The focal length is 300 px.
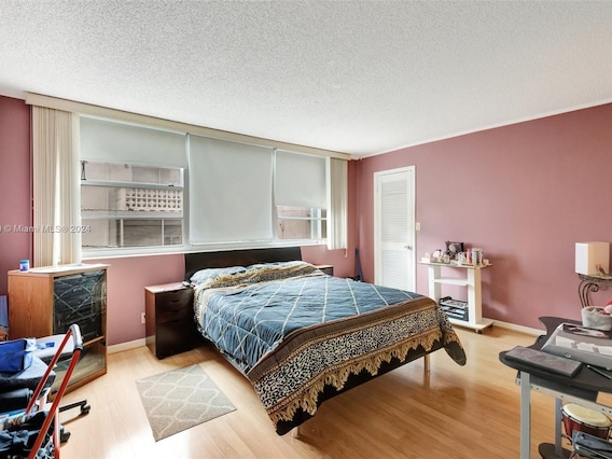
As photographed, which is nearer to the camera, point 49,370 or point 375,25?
point 49,370

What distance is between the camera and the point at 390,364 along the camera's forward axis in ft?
7.62

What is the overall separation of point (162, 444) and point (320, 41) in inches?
109

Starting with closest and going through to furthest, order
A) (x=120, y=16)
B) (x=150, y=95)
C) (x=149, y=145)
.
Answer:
1. (x=120, y=16)
2. (x=150, y=95)
3. (x=149, y=145)

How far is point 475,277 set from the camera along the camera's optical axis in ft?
12.3

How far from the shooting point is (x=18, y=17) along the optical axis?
1.70 meters

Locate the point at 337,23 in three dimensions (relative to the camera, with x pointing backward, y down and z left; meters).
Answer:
(-1.82, -1.24, -0.19)

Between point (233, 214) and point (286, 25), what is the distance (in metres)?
2.63

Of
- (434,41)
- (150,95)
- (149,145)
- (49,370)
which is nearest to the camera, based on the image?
(49,370)

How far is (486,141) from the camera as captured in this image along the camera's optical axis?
3960 millimetres

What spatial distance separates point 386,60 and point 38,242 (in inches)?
132

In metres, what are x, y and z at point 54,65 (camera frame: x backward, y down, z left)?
(-2.20, -1.23, 1.89)

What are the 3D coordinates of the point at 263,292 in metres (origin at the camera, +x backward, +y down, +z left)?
(-3.04, 0.64, 0.44)

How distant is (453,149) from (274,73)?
2.96 metres

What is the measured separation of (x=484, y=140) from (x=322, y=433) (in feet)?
12.7

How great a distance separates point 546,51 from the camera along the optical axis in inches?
85.7

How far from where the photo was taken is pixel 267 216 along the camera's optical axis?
14.6ft

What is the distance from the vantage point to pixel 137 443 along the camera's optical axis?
184 cm

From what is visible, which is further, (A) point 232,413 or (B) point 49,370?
(A) point 232,413

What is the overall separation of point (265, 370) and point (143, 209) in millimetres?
2499

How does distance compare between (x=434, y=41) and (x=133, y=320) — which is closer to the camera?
(x=434, y=41)

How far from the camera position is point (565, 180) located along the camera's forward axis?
3.40 m

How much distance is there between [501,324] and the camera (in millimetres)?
3890
